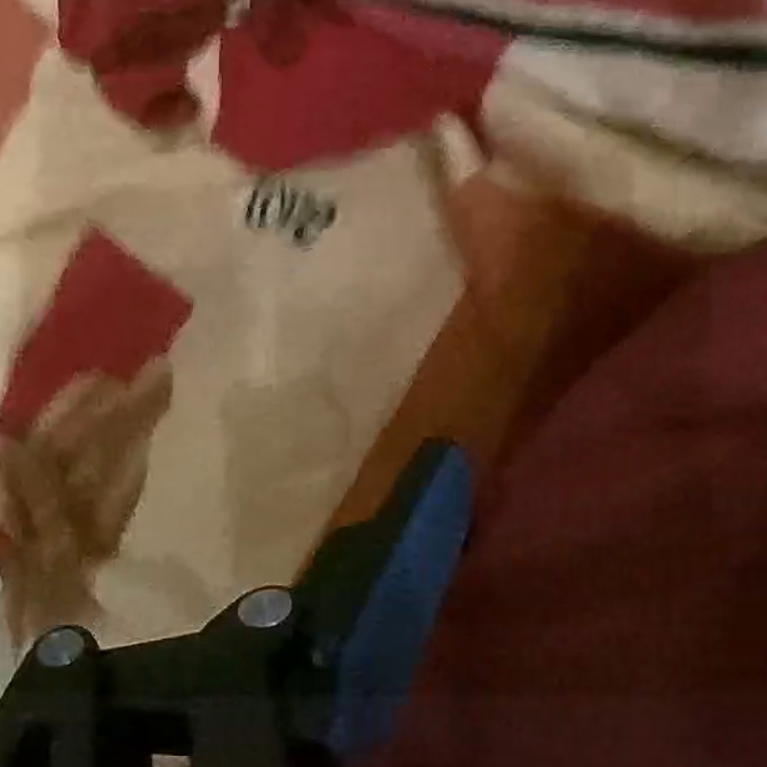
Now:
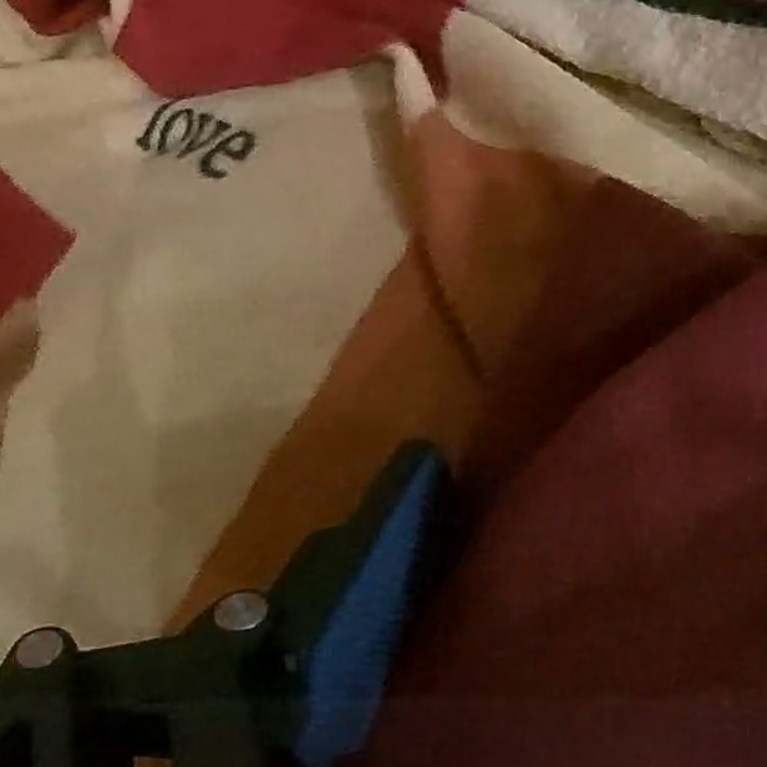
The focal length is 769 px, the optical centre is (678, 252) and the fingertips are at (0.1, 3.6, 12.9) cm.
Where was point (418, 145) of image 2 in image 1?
[466, 200]
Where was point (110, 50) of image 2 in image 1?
[207, 142]
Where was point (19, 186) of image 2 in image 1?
[141, 263]
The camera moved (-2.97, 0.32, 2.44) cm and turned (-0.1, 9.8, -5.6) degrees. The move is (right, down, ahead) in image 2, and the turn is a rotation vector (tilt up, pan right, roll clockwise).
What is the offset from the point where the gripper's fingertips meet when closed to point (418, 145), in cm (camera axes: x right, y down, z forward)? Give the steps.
Same point in image 1: (466, 200)
Lens distortion: small
Without the rotation = (466, 200) rotated by (0.1, -9.8, 5.6) degrees = (323, 167)
Shift in x = 323 − 418 = -95 px
Pixels from centre = 323 − 678 = -355 px
Depth = (focal length × move right − pixels from centre × move ahead) ÷ shift = (769 × (-2.97) − (-355) × 2.44) ÷ (-95) = (-2283.93 − (-866.2)) ÷ (-95) = -1417.73 ÷ (-95) = 14.9 cm
Right of the camera ≈ -5.2 cm
Down from the camera ≈ -2.2 cm
From the fingertips = (right, down, depth) − fingertips = (-5.2, -2.2, 14.9) − (0.1, 3.6, 12.9) = (-5.3, -5.8, 2.0) cm
Between the fingers? no
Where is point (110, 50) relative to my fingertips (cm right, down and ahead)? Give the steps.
Same point in image 1: (207, 142)
Lens distortion: too large to triangulate
Depth ≈ 16.9 cm
Right of the camera ≈ -16.2 cm
Down from the camera ≈ -5.8 cm
From the fingertips = (right, down, depth) − fingertips = (-16.2, -5.8, 16.9) − (0.1, 3.6, 12.9) = (-16.3, -9.4, 4.0) cm
Between the fingers? no
